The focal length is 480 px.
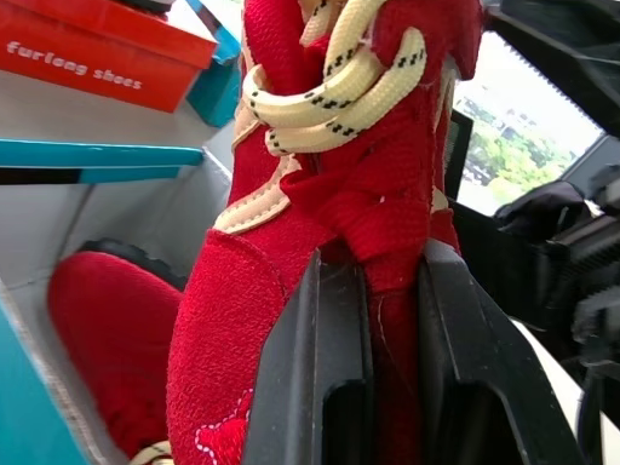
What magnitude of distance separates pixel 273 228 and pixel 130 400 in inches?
5.53

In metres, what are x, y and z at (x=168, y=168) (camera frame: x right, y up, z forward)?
(-0.073, 0.033, 0.250)

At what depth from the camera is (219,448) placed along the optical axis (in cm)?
8.7

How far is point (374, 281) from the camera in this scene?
0.08 meters

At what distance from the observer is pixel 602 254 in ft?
0.41

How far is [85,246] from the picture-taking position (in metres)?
0.24

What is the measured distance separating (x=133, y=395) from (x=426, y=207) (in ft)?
0.54

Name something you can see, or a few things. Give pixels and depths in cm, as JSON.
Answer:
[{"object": "shoes", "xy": [115, 334], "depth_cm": 20.6}]

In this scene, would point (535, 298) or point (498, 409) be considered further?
point (535, 298)

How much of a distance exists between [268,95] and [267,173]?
0.74 inches

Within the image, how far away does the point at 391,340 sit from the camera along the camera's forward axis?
73 millimetres

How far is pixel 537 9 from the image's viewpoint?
0.263 feet

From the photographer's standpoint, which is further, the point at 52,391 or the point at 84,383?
the point at 84,383

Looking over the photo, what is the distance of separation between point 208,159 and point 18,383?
142 millimetres

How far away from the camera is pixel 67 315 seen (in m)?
0.21

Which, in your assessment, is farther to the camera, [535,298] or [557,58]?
[535,298]

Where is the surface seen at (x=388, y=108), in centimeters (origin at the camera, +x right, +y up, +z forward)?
(1.3, 2.0, 7.6)

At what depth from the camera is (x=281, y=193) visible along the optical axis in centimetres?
9.5
